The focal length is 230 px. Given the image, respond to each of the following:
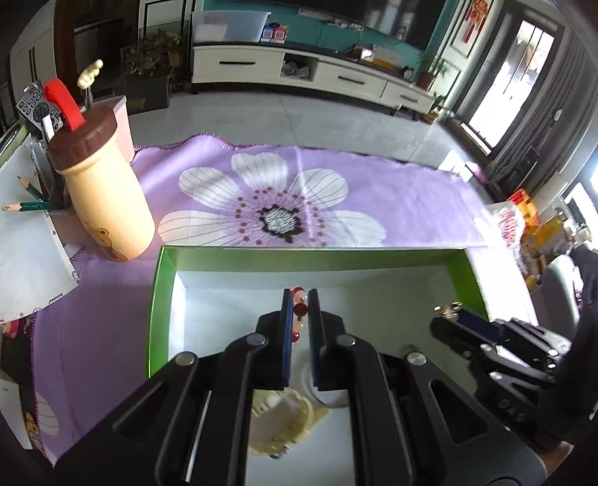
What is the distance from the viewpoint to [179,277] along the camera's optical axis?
0.164 meters

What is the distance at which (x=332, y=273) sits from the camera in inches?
7.38

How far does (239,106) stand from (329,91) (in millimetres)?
692

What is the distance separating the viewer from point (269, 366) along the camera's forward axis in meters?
0.067

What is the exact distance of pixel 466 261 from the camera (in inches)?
7.47

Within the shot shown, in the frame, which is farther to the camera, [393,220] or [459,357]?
[393,220]

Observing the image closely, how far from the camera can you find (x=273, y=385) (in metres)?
0.062

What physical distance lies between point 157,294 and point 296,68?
171.2 centimetres

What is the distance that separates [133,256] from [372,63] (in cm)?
206.9

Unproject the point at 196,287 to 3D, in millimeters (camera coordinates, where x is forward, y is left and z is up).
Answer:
(183, 89, -44)

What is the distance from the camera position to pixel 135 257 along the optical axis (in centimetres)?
18.6

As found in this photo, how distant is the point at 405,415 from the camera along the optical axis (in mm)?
46

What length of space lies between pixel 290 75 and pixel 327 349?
172.4 centimetres

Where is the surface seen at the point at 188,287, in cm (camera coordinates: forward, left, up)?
(18.2, 9.7, -4.4)

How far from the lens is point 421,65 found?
4.850 ft

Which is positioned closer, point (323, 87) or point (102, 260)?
point (102, 260)

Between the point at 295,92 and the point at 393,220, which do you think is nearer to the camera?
the point at 393,220

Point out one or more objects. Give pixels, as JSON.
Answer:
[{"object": "bright window", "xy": [512, 71]}]
